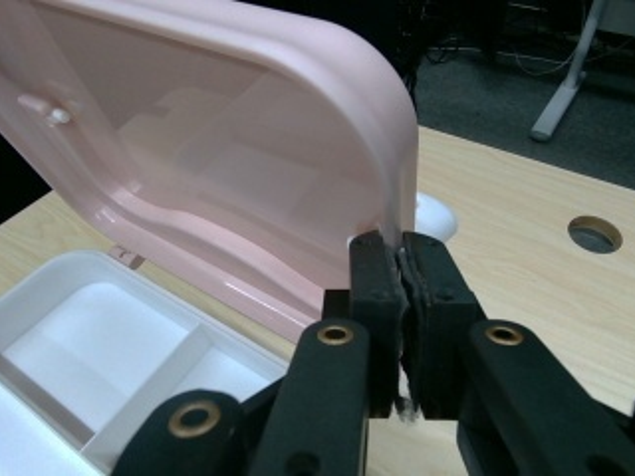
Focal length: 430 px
So is the tray located at 64,387 further from the camera than 30 cm, would you say? True or false?
false
i need the depth for the point at 570,235
Give it in centimeters.
~40.6 cm
Please report the distance between the lens and the point at 447,116. Give it in centimeters.
~151.8 cm
is the camera less than 100 cm away from the point at 508,217
True or false?
true
Pick the farther one: the point at 459,242 or the point at 471,92.
the point at 471,92
Tell me the distance between the camera and the point at 449,173. Give it in centimeters.
~46.6 cm
From the camera's point of view, is the point at 554,76 more than 300 cm away? True or false?
false
Say how far the point at 471,92 is from the tray located at 64,387. Give it in centimeters.
~167.4 cm
